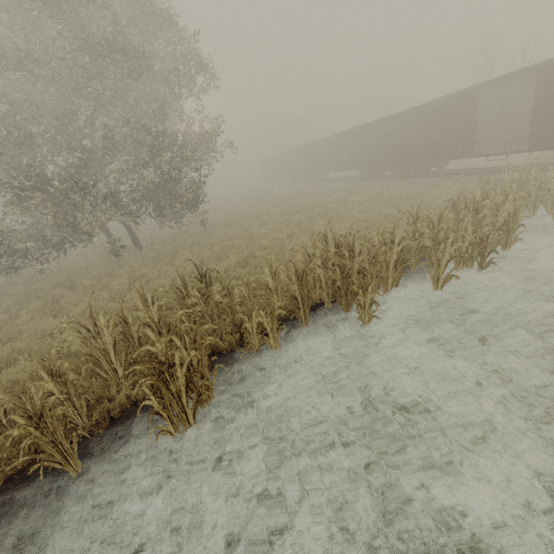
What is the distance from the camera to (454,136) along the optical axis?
1708 centimetres

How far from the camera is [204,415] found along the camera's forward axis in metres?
4.90

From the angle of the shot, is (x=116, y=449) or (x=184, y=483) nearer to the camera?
(x=184, y=483)

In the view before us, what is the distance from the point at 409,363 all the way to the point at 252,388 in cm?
305

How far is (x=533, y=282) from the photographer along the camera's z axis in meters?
6.88

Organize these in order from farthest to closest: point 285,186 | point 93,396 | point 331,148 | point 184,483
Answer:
point 285,186, point 331,148, point 93,396, point 184,483

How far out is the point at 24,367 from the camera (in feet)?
22.1

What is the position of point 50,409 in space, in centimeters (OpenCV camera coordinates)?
(-313, 184, 384)

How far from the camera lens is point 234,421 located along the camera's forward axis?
186 inches

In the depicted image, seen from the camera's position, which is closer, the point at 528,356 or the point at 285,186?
the point at 528,356

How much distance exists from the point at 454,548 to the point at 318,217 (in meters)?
14.7

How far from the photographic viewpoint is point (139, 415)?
5.09 meters

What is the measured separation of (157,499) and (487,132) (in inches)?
977

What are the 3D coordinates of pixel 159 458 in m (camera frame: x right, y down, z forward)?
(-1.83, 2.83, 4.32)

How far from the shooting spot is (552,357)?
486cm

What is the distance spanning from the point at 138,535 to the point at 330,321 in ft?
16.5

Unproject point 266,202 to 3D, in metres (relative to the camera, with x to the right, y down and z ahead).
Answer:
(-1.08, -7.39, 27.67)

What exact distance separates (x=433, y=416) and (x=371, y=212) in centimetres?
1123

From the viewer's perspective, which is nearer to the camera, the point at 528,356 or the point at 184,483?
the point at 184,483

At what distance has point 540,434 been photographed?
379cm

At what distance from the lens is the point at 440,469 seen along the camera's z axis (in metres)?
3.62

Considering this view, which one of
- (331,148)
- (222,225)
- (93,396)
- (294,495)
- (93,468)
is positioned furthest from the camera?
(331,148)

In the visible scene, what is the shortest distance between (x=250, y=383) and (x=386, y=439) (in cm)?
254
